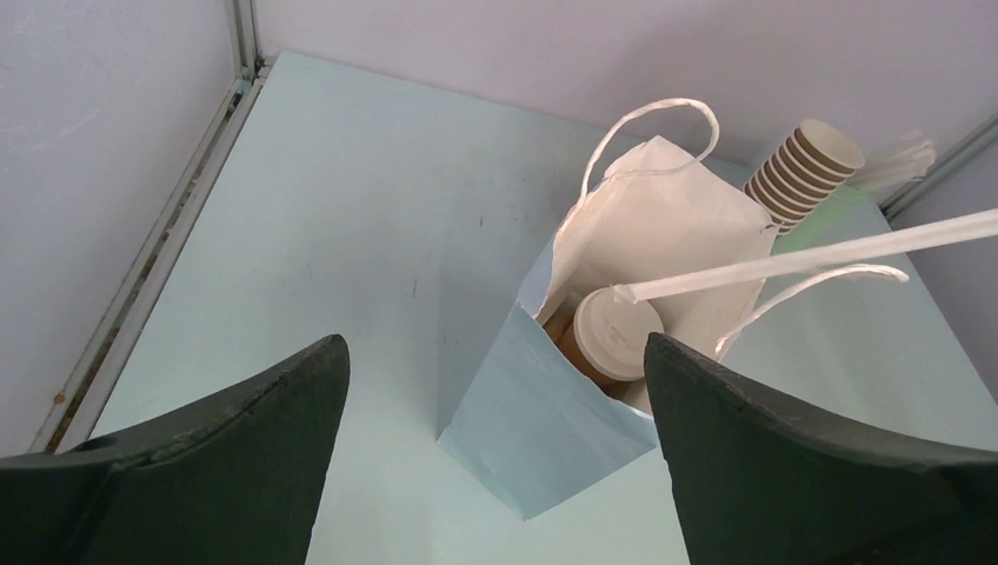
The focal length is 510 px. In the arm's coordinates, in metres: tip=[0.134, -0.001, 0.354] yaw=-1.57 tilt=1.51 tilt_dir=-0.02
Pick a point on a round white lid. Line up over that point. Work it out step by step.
Round white lid: at (614, 324)
Where the gripper would land: (392, 542)
Gap right in the picture ≈ 0.169 m
Gap up in the picture ≈ 0.167 m
Picture right, in the arm's axes = (cos(yaw), sin(yaw)) = (cos(-1.57), sin(-1.57)) = (0.001, -1.000)
Picture up, in the arm's axes = (-sin(yaw), cos(yaw)) = (1.000, 0.001)
Move = gap right · picture right + gap up · picture up = 0.169 · (0.001, -1.000) + 0.167 · (1.000, 0.001) = (0.167, -0.169) m
Target = tip + move = (0.134, -0.001) + (0.167, -0.169) = (0.301, -0.170) m
Distance to move = √(0.167² + (-0.169)²) = 0.238 m
Lined up to begin with (within 0.02 m)? 0.238 ≥ 0.02, so no
